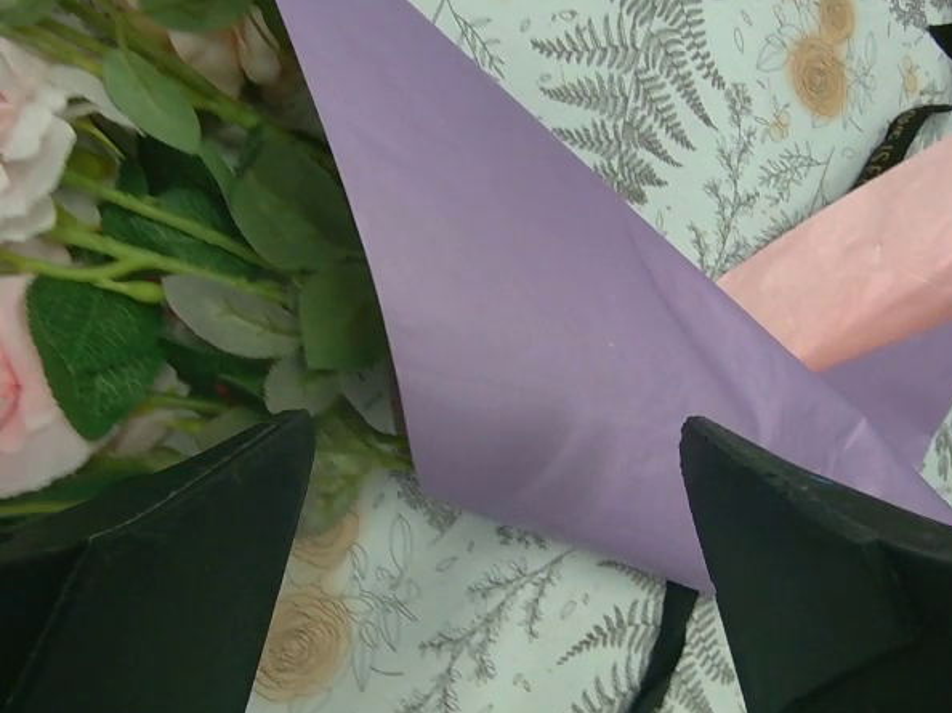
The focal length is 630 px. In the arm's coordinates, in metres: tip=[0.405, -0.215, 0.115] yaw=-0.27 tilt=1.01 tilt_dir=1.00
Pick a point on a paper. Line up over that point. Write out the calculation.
Paper: pixel (561, 342)
Spot straight below the gripper: (470, 424)
Error right in the picture ≈ 0.026 m
Error up in the picture ≈ 0.022 m
Picture right, in the arm's axes = (cos(yaw), sin(yaw)) = (cos(-0.27), sin(-0.27)) = (0.964, -0.267)
Picture up, in the arm's axes = (-sin(yaw), cos(yaw)) = (0.267, 0.964)
Move = error right × picture right + error up × picture up = 0.026 × (0.964, -0.267) + 0.022 × (0.267, 0.964) = (0.031, 0.014) m
Goal = tip + move = (0.405, -0.215) + (0.031, 0.014) = (0.436, -0.201) m
Length of the move = √(0.031² + 0.014²) = 0.034 m
Lined up before moving (within 0.02 m)? 0.034 ≥ 0.02, so no
